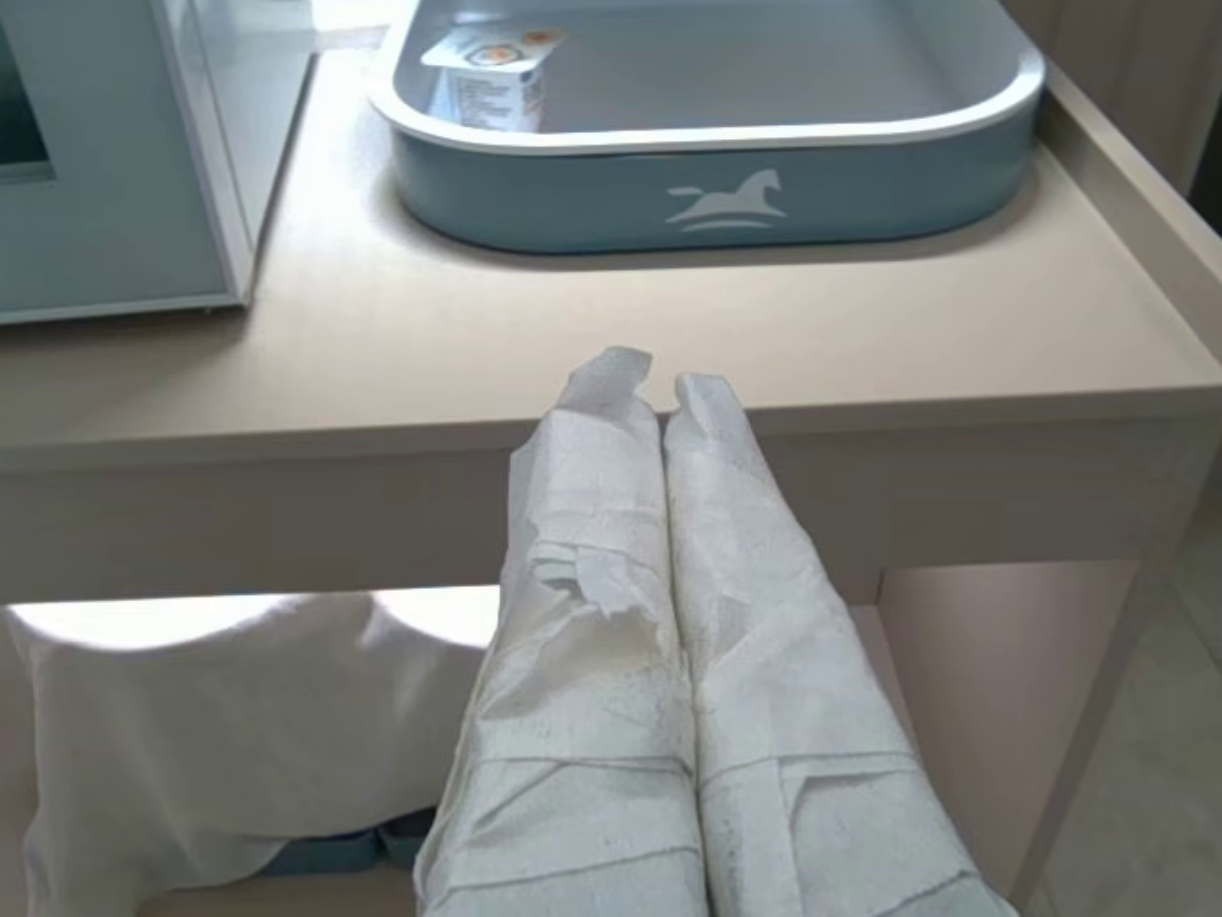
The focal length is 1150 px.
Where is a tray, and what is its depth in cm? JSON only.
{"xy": [792, 69], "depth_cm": 72.0}
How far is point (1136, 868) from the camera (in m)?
1.26
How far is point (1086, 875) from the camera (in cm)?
125.9
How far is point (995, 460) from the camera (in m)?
0.48
